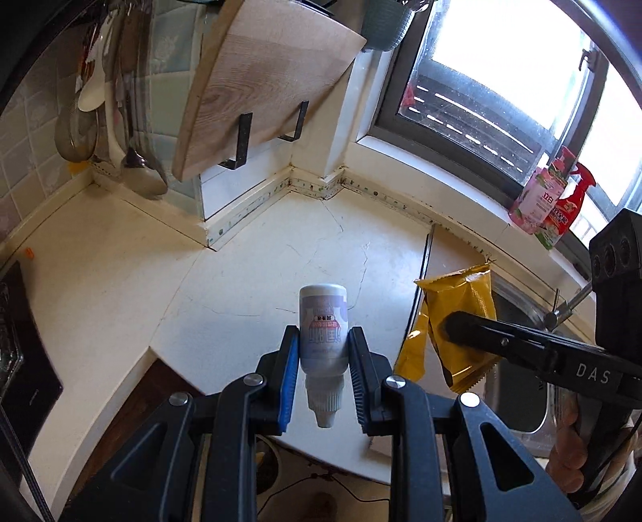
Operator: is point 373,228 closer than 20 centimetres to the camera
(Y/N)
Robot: N
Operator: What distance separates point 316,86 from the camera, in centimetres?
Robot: Estimated at 31.1 centimetres.
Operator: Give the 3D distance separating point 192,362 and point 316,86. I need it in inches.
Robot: Close to 17.1 inches.
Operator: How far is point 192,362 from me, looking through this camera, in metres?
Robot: Point 192,362 sits about 0.259 metres away.
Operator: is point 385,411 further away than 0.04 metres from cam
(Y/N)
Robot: Y
